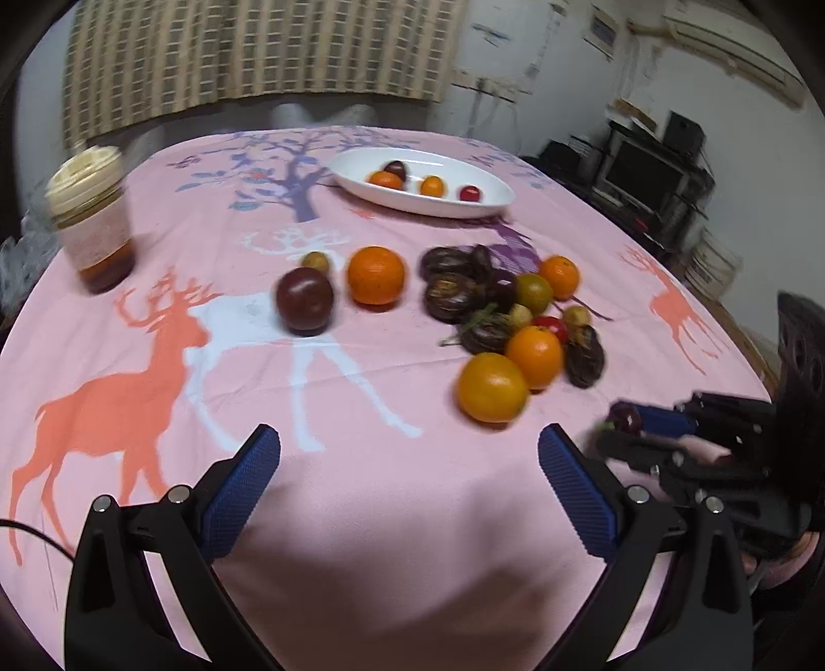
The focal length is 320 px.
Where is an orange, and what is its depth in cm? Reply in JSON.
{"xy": [375, 274], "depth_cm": 20.6}
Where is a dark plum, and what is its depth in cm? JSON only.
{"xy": [304, 299], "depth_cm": 17.9}
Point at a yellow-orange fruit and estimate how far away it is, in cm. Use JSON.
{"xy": [491, 387], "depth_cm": 15.6}
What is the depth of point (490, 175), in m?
0.440
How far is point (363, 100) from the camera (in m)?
0.914
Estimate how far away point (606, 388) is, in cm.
20.5
